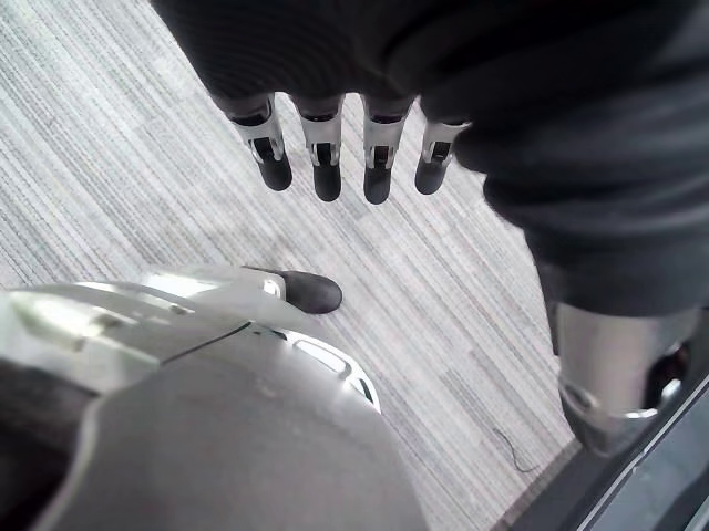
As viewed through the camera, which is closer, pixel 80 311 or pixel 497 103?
pixel 497 103

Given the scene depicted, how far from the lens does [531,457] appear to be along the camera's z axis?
0.586 m

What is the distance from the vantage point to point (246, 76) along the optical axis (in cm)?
8.9

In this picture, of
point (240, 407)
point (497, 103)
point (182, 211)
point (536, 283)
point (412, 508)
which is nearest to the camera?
point (497, 103)

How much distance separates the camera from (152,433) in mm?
76

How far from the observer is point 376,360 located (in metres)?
0.556

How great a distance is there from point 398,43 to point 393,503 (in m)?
0.127

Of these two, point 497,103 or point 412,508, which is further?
point 412,508

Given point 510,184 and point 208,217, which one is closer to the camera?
point 510,184

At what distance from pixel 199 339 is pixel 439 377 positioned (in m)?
0.503

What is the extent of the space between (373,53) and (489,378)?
1.975 ft

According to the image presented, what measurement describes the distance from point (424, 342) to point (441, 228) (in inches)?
7.94

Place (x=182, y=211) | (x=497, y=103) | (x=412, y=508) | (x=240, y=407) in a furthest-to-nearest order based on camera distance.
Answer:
(x=182, y=211), (x=412, y=508), (x=240, y=407), (x=497, y=103)

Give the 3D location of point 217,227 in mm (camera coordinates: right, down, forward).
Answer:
(-231, -75, 528)

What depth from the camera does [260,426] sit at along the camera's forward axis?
9.4 centimetres

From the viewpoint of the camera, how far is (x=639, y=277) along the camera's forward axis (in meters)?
0.063

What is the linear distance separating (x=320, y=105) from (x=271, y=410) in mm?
102

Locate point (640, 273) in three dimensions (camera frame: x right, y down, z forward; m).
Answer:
(0.051, 0.000, 0.062)

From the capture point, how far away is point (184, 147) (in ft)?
1.737

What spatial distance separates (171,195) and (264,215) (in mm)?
141

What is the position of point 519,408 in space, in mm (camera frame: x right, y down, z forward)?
(269, 233, 590)

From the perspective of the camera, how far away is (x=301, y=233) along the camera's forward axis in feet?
1.809

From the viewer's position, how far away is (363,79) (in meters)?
0.086
